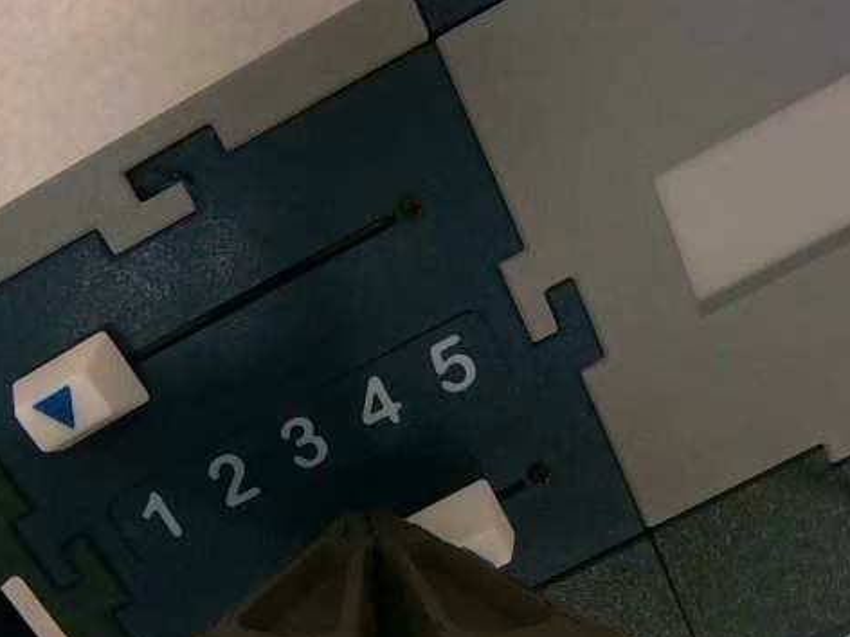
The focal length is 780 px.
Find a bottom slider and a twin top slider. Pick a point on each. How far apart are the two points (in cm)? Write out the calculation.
Bottom slider: pixel (465, 519), depth ≈ 14.1 cm
Twin top slider: pixel (80, 402), depth ≈ 12.1 cm
Gap in the image plane ≈ 6.7 cm
Depth gap = 14.1 - 12.1 = 2.0 cm
Distance = sqrt(gap in the image plane^2 + depth gap^2) = sqrt(6.7^2 + 2.0^2) = 7.0 cm
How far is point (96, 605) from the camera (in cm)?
14.8
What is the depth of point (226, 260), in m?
0.130
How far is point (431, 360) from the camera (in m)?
0.137
